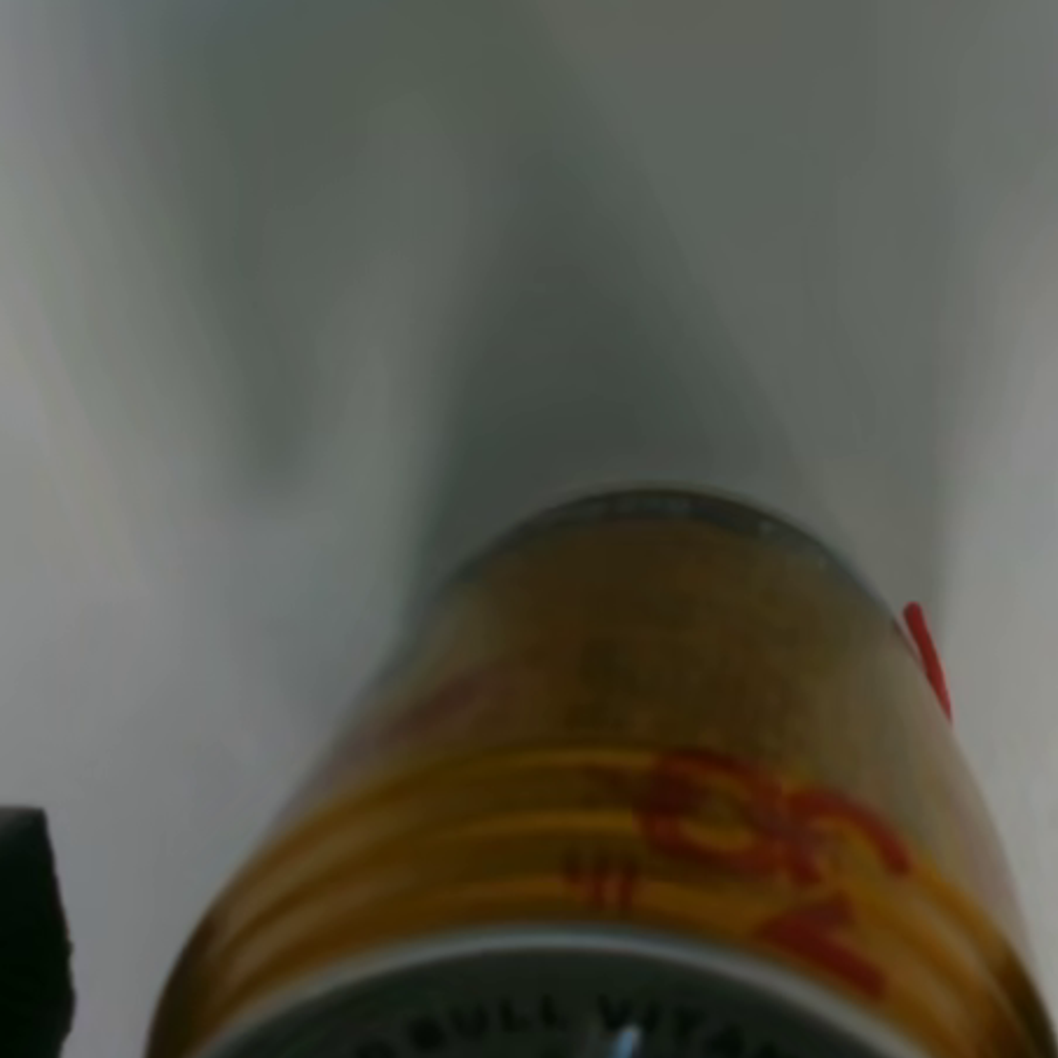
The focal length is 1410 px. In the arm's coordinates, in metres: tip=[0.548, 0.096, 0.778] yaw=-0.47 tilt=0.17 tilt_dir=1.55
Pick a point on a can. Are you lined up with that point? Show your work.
Can: at (656, 782)
Going straight down, the gripper lands at: (695, 725)
Offset right in the picture ~ 0.000 m
Offset up in the picture ~ 0.027 m, ignoring height (the point only appears below the landing spot because of the viewpoint)
Picture right, in the arm's axes = (cos(yaw), sin(yaw)) = (cos(-0.47), sin(-0.47)) = (0.892, -0.453)
Picture up, in the arm's axes = (-sin(yaw), cos(yaw)) = (0.453, 0.892)
Move = offset right * picture right + offset up * picture up = 0.000 * (0.892, -0.453) + 0.027 * (0.453, 0.892) = (0.012, 0.024) m
New position = tip + move = (0.548, 0.096) + (0.012, 0.024) = (0.560, 0.120) m
Length of the move = sqrt(0.012**2 + 0.024**2) = 0.027 m
Lined up (within 0.02 m)? 0.027 >= 0.02, so no
